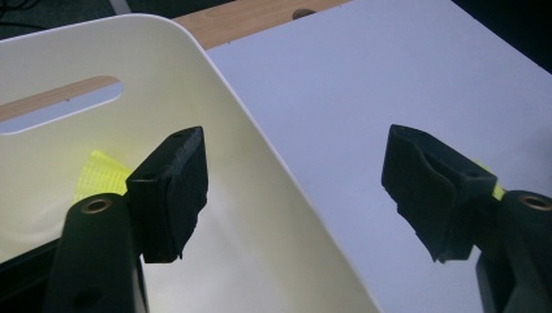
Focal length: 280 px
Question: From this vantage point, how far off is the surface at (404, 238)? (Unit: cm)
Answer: 28.1 centimetres

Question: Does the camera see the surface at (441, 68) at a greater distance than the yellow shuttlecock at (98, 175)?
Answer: yes

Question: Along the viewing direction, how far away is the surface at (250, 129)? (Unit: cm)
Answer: 14.9 centimetres

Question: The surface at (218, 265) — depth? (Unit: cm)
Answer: 24.3 centimetres

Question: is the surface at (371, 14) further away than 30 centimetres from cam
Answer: yes

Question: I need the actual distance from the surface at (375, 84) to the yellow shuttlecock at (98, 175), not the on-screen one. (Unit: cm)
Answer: 33.5 centimetres

